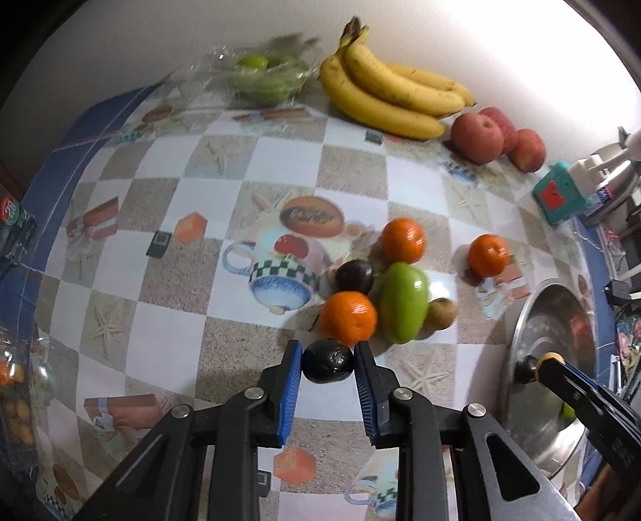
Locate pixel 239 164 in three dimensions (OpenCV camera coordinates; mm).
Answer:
(-82, -113, 208)

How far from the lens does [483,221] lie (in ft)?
0.749

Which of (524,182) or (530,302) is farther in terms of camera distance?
(524,182)

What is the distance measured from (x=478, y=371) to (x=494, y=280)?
0.094 meters

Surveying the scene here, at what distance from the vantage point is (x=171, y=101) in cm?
24.0

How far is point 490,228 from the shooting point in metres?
0.228

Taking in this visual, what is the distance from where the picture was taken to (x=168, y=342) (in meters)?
0.154

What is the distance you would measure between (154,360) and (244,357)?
7.5cm

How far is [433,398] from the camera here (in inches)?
6.54

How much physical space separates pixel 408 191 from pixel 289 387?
21.0cm

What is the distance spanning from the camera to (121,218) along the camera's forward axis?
0.177 metres

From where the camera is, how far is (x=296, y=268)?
0.185 meters

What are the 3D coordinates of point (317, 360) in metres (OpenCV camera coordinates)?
(-0.003, 0.037, 0.113)

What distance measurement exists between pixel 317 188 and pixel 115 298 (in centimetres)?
20.7

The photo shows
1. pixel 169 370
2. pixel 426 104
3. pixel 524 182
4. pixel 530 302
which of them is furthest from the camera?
pixel 524 182

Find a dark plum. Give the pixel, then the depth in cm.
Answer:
[328, 362], 11.1 cm

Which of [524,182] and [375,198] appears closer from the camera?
[375,198]

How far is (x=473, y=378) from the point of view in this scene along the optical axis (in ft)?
0.573
